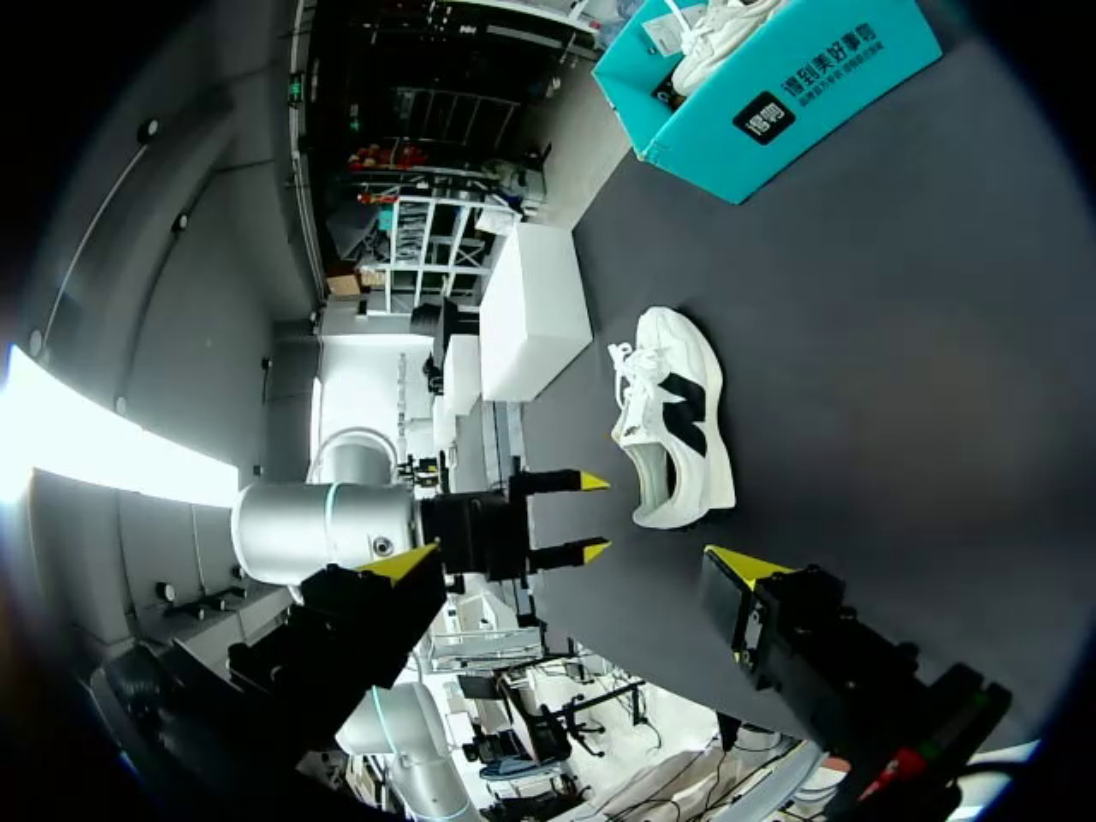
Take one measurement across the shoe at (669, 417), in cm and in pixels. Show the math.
True span: about 12.1 cm
Endpoints: (617, 423), (716, 412)
Span in the image = sqrt((716 - 617)^2 + (423 - 412)^2) = 100 px
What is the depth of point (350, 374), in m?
4.30
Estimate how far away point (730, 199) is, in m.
0.35
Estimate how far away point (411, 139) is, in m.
2.50
